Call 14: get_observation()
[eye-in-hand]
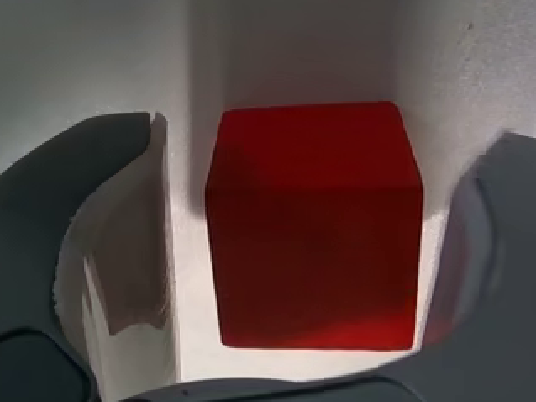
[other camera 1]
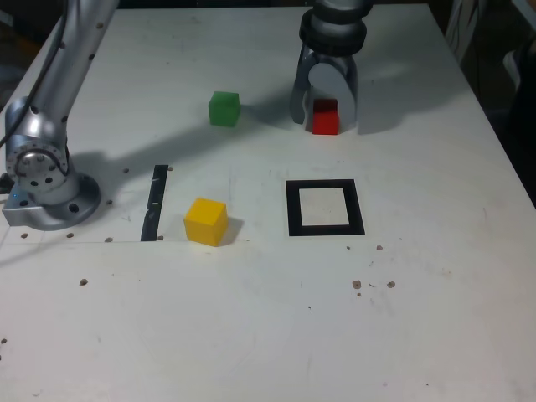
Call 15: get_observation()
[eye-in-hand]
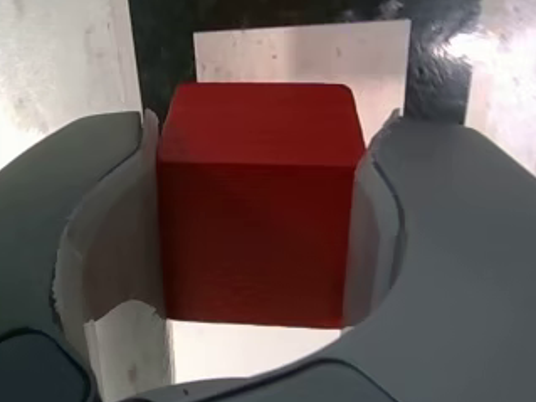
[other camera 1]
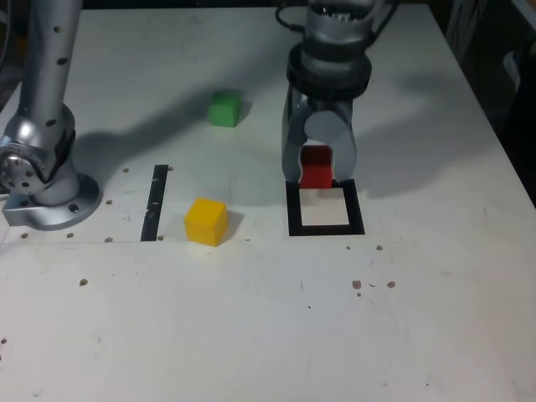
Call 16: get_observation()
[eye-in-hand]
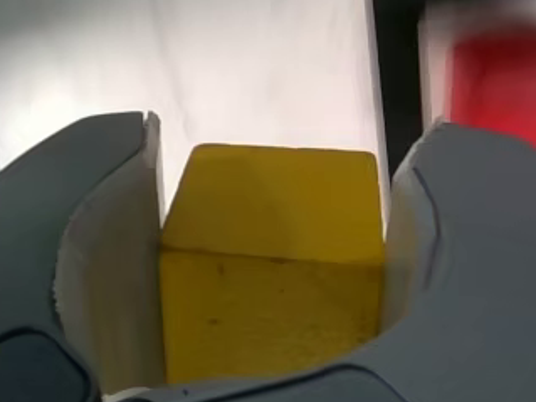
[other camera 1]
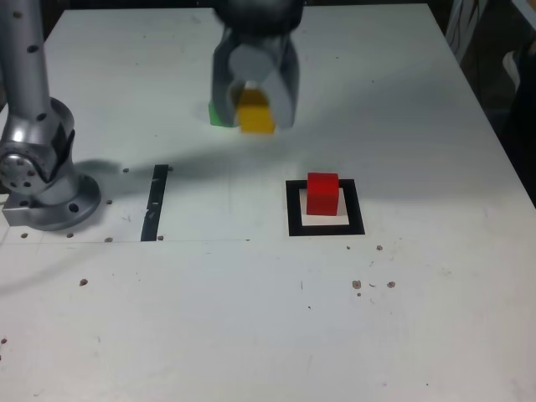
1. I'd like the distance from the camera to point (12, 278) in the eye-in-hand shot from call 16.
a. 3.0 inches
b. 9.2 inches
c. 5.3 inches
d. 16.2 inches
a
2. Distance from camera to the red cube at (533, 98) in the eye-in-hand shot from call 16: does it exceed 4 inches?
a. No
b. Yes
b
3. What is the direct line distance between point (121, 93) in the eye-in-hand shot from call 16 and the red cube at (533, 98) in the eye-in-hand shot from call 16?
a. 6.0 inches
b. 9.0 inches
a
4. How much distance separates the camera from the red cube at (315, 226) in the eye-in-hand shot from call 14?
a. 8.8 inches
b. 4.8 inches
b
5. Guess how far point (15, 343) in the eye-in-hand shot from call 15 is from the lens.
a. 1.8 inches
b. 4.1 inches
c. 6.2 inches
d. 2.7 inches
d
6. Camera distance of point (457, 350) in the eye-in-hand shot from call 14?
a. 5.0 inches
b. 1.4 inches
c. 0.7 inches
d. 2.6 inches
d
